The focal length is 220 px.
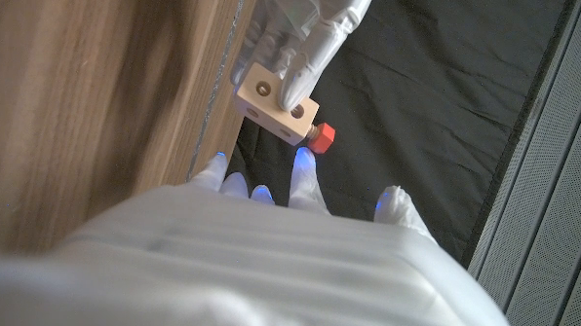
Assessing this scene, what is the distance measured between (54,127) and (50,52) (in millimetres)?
46

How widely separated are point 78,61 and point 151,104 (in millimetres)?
86

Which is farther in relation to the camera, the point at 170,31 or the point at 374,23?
the point at 374,23

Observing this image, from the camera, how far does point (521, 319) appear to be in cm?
110.2

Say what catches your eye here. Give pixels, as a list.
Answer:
- red-headed screw [322,137]
- wooden block [274,104]

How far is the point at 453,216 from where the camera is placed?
688 mm

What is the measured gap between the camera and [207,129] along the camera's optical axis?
39.8cm

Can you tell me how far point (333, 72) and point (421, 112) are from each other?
291mm

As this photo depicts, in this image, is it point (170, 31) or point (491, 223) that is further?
point (491, 223)

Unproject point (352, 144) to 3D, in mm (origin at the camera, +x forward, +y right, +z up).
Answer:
(658, 188, 51)

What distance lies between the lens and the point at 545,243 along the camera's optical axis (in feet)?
3.62

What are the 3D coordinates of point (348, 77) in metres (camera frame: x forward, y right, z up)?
(0.647, 0.172, 0.234)

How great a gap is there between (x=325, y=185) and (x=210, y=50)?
0.46m

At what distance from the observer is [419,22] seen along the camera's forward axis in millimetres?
650

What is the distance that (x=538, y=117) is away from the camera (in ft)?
4.13

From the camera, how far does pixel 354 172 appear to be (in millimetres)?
664

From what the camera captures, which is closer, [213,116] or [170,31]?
[170,31]

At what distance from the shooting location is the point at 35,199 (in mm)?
150
